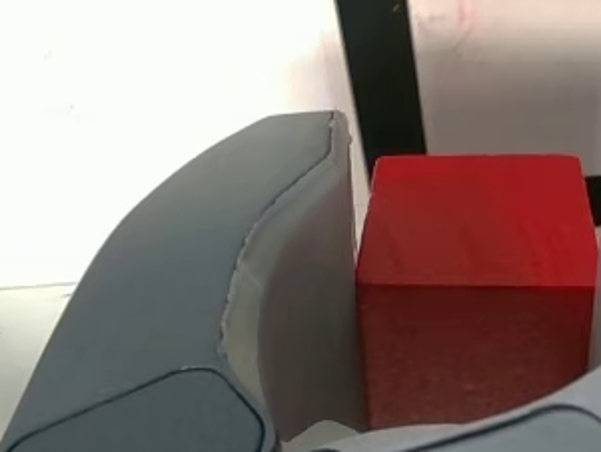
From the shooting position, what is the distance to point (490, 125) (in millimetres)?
206

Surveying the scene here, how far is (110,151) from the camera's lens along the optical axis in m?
0.225

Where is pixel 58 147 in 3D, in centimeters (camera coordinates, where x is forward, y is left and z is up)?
(22.7, 6.9, 2.3)

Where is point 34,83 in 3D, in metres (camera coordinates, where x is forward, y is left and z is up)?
(0.215, 0.072, 0.039)

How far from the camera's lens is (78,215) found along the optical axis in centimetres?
24.1

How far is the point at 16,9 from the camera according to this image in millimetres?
203

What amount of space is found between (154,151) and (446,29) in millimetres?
88

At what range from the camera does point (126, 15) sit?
20.0 cm

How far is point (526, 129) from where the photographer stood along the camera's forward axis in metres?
0.205

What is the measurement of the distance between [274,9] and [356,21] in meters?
0.021

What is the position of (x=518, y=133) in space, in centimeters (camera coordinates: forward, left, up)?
(20.6, -5.9, 2.5)

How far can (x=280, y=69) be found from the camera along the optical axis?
20.3cm

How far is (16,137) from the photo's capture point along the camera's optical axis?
0.226 m

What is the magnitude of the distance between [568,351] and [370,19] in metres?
0.104

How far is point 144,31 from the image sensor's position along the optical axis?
202 millimetres
